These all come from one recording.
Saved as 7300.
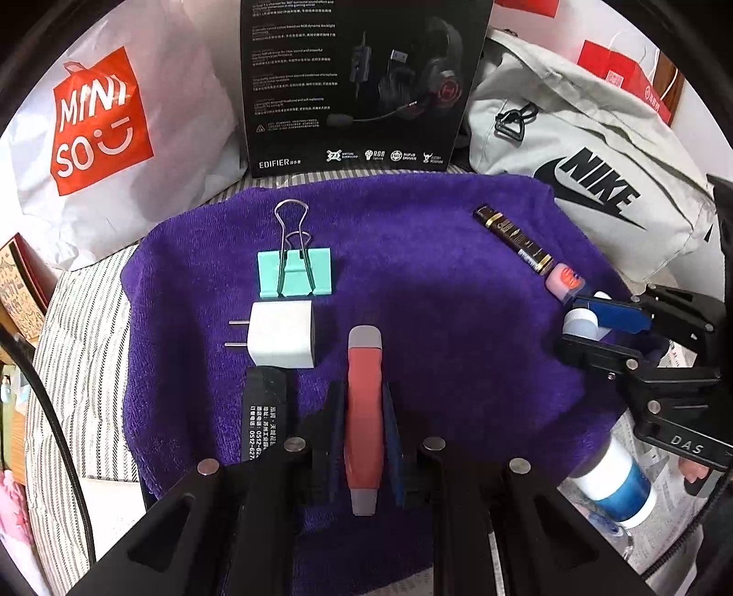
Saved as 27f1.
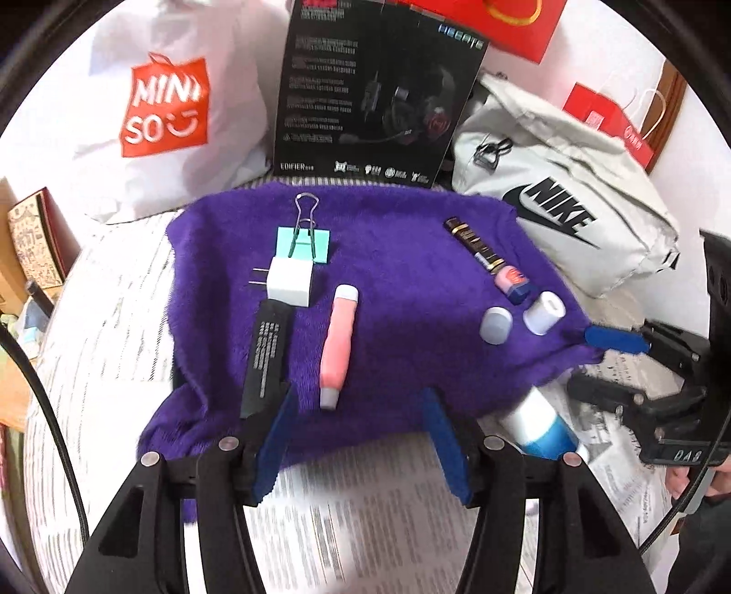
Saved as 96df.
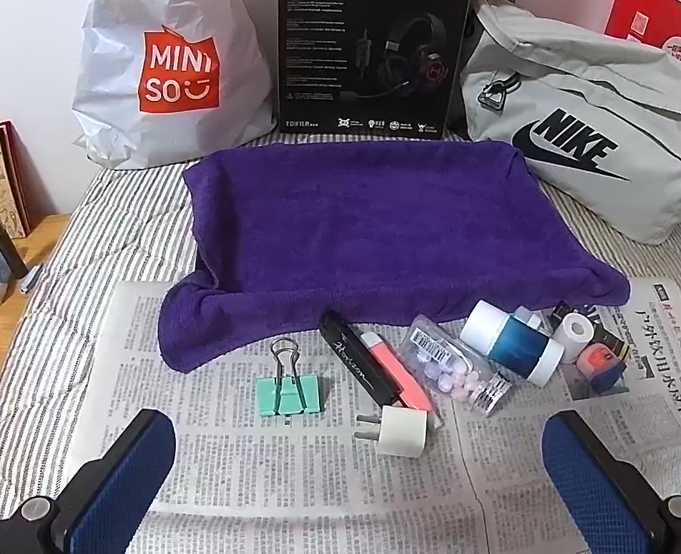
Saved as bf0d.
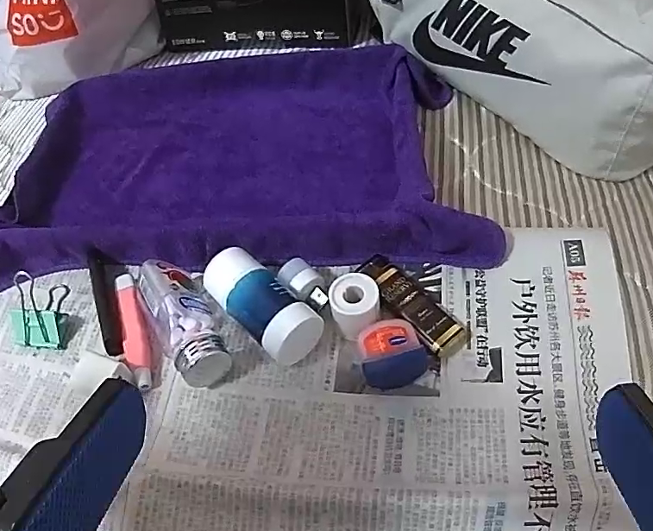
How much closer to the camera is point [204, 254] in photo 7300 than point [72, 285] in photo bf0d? 217 millimeters
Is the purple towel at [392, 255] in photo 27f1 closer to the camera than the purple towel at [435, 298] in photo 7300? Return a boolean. false
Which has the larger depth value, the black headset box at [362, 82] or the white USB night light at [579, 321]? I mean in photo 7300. the black headset box
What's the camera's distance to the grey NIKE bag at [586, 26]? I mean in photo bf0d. 306 millimeters
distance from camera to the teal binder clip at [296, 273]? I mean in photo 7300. 153 millimeters
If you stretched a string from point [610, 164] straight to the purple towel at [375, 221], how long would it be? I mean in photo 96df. 271 millimeters
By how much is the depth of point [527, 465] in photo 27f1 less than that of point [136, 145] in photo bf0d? 388 millimeters
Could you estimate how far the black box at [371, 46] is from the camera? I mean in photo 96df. 453 millimeters
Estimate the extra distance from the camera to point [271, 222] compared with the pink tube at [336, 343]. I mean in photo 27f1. 56 millimeters
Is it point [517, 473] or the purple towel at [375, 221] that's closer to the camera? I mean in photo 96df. point [517, 473]
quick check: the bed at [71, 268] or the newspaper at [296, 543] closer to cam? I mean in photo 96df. the newspaper
